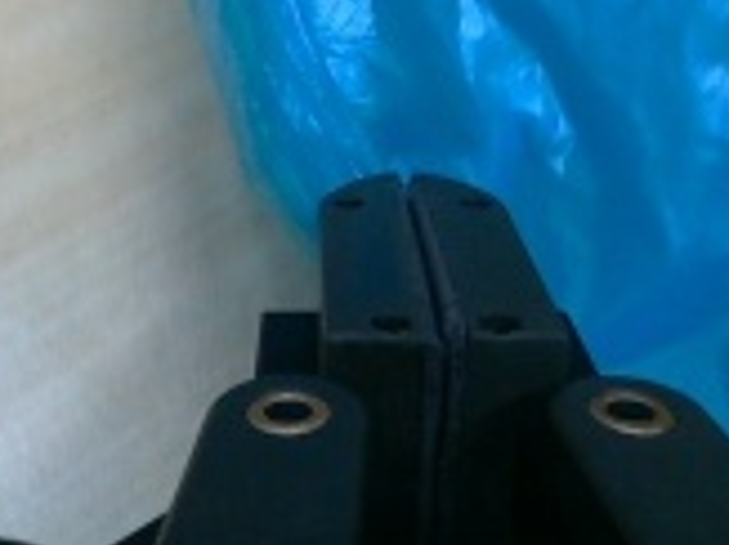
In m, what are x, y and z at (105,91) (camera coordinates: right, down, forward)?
(-0.042, -0.029, 0.152)

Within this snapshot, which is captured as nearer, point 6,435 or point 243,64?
point 6,435

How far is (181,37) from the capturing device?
158 millimetres

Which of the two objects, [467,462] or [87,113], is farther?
[87,113]

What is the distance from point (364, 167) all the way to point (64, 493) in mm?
62

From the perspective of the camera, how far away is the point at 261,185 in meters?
0.146

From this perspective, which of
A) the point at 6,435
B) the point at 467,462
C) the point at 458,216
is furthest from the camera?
the point at 6,435

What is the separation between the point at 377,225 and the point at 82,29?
8.1 cm

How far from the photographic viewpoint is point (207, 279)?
140 mm

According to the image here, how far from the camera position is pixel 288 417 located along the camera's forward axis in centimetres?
7.6

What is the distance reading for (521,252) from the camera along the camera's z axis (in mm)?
96

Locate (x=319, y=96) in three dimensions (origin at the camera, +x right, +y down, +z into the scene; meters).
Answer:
(-0.007, -0.027, 0.150)

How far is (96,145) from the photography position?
148 mm

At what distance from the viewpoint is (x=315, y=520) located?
6.3 cm

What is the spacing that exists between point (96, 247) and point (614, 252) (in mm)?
75

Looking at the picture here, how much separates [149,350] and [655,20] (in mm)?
100

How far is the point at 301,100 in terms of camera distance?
14.8 cm

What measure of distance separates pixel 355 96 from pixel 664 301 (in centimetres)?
5.5

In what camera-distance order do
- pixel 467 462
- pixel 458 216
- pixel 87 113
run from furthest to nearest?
pixel 87 113
pixel 458 216
pixel 467 462

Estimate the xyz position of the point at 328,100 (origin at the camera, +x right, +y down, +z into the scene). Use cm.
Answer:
(-0.6, -2.7, 15.0)

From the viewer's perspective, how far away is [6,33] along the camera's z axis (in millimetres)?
155

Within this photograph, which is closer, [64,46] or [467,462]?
[467,462]

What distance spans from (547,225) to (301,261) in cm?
3.6
